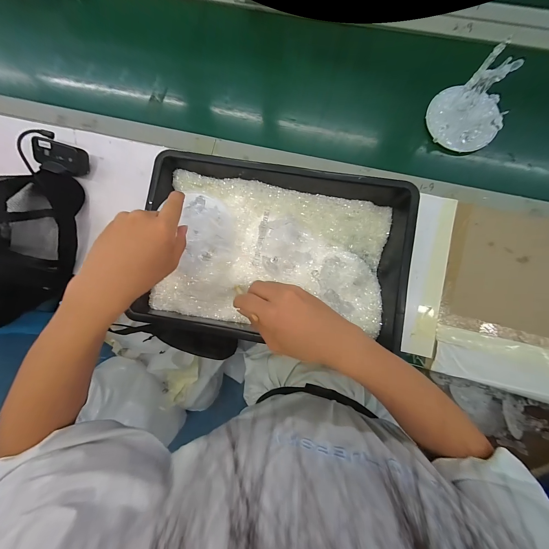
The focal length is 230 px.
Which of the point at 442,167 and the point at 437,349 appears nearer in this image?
the point at 437,349

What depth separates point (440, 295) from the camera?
42.4 cm

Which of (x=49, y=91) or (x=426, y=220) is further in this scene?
(x=49, y=91)

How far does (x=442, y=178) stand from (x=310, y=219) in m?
0.304

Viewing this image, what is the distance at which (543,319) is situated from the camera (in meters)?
0.591

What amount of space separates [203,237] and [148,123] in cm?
33.8

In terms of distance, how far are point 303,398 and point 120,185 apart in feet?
1.814

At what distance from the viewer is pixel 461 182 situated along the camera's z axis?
471 millimetres

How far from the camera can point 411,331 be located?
42.0 cm

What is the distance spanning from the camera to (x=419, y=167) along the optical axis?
495 mm

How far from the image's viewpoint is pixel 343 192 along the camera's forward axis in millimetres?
403

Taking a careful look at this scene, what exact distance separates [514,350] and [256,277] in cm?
47.0

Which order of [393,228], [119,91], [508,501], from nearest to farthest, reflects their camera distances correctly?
[508,501], [393,228], [119,91]

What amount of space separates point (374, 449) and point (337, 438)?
0.138ft

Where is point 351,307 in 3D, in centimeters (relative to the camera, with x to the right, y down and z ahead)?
(12.7, 5.5, 38.5)

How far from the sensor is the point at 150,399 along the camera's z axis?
0.785m

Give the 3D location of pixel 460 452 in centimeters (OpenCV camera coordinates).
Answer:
(20.8, 20.0, 26.3)

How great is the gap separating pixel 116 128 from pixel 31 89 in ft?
0.738

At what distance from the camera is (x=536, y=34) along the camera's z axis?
1.492ft

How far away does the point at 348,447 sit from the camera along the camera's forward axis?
26.6 centimetres

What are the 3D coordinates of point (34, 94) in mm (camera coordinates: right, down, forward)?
(-530, -398, 517)

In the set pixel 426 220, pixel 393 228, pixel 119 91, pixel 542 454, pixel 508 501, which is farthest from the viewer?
pixel 542 454
